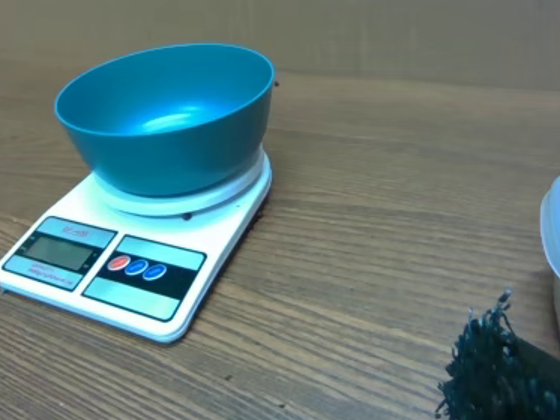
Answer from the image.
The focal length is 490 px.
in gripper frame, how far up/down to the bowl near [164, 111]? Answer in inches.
down 2.9in

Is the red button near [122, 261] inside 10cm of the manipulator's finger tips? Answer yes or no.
no

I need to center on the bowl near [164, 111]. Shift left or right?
left

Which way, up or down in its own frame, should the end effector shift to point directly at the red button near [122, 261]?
down

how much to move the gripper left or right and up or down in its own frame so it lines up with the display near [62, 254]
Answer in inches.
left 4.6in, down 5.2in

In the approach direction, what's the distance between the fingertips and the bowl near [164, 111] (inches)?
14.2in

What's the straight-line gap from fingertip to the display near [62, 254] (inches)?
11.0in

